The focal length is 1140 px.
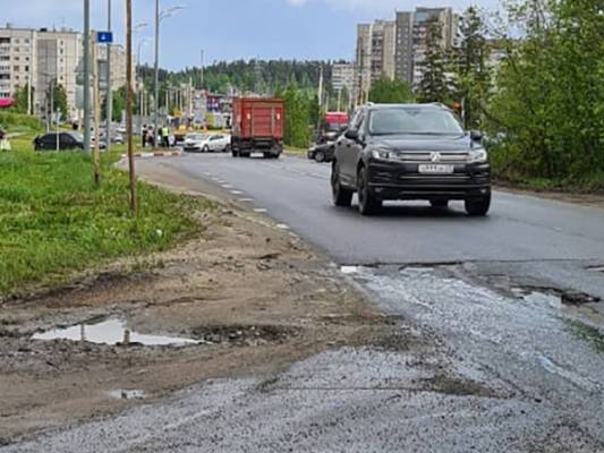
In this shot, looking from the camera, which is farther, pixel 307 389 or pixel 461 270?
pixel 461 270

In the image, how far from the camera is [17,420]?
5571 mm

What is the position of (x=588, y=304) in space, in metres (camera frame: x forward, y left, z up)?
(9.12, -2.27, -0.61)

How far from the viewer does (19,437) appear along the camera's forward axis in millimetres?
5273

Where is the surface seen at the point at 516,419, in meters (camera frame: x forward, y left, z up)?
(5.59, -1.04, -0.94)

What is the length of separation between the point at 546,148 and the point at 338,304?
22391 millimetres

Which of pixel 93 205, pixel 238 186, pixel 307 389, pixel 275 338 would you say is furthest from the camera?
pixel 238 186

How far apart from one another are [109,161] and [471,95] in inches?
459

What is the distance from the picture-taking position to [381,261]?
1186 centimetres

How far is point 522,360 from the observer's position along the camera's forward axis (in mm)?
6940

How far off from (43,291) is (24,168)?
771 inches

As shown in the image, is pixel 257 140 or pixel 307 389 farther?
pixel 257 140

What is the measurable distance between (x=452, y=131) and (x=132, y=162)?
5467 mm

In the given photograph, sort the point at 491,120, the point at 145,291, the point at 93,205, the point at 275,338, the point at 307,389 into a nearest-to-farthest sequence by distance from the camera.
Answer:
the point at 307,389, the point at 275,338, the point at 145,291, the point at 93,205, the point at 491,120

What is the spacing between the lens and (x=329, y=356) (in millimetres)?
7086

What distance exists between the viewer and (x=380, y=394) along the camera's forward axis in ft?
19.9

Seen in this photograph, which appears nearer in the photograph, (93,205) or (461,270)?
(461,270)

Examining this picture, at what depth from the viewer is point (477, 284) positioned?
1017 centimetres

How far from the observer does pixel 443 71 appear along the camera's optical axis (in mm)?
67585

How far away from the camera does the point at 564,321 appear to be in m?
8.34

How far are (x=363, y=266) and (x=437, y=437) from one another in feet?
20.3

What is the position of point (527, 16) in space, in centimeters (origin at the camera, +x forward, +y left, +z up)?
(2968, -581, 542)

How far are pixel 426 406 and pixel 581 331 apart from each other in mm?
2457
